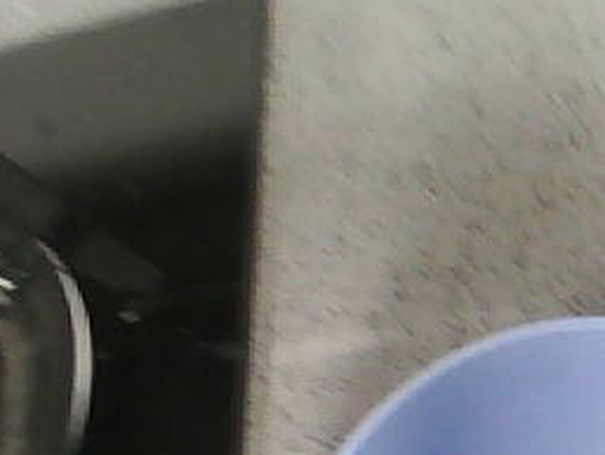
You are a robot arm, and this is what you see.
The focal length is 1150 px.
Q1. what depth is pixel (283, 34) at
In meters, please. Reply in plain English.
A1. In this image, the depth of pixel (283, 34) is roughly 0.461 m.

Q2. please estimate depth for pixel (431, 69)
In meters, please. Reply in plain English.
A2. Relative to the camera, pixel (431, 69) sits at a depth of 0.418 m.

Q3. Does the camera see pixel (175, 420) at a greater distance than pixel (490, 357)?
A3. yes

Q4. Judging from the image, how far is pixel (283, 34) from pixel (71, 213), in meters? Reply in plain English.
A4. The estimated distance from pixel (71, 213) to pixel (283, 34) is 0.108 m.

Q5. If I'm looking through this camera, how far away is pixel (34, 390), in meters? Reply in plain English.
A5. Pixel (34, 390) is at a depth of 0.420 m.

Q6. Camera-to-pixel (535, 253) range, in meters? Reply in plain English.
A6. Pixel (535, 253) appears at a camera distance of 0.364 m.

